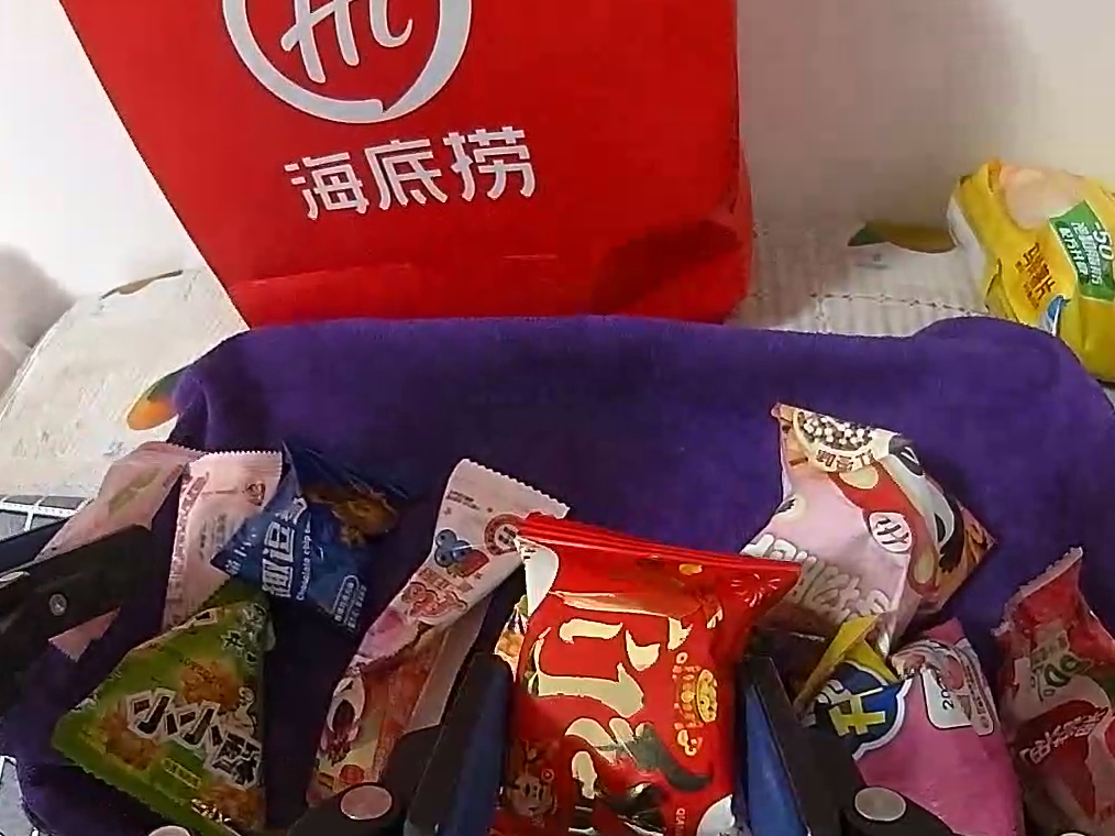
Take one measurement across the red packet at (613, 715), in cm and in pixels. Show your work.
True size ≈ 3.6 cm
Opposite edges: (511, 704), (734, 728)
Apparent size = √((734 − 511)² + (728 − 704)²) = 224 px
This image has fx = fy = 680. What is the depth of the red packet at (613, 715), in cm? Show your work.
Distance = focal length × true size / apparent size = 680 × 3.6 / 224 = 10.9 cm
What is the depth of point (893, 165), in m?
0.29
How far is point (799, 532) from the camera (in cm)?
14.3
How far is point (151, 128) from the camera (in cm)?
17.8
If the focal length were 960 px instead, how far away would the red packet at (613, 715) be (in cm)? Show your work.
Distance = focal length × true size / apparent size = 960 × 3.6 / 224 = 15.4 cm
